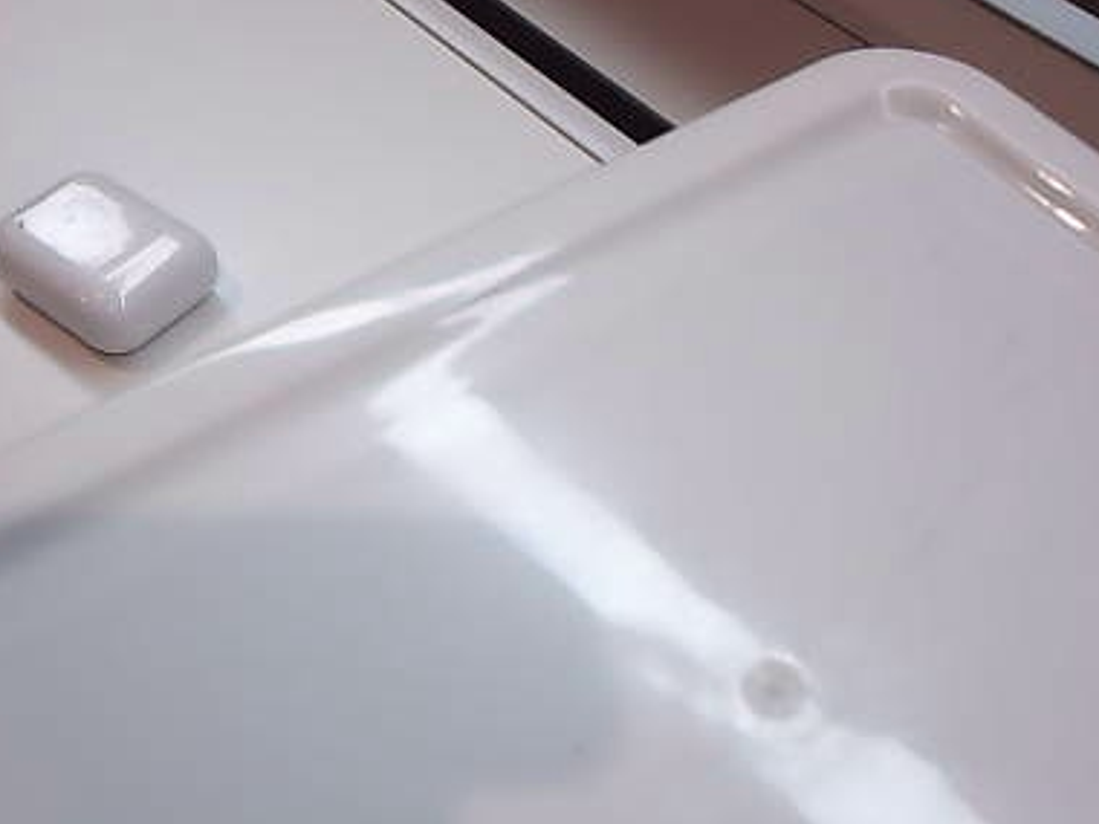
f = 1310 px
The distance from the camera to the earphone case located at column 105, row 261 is 34.7 cm.
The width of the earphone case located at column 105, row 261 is 5.3 cm.
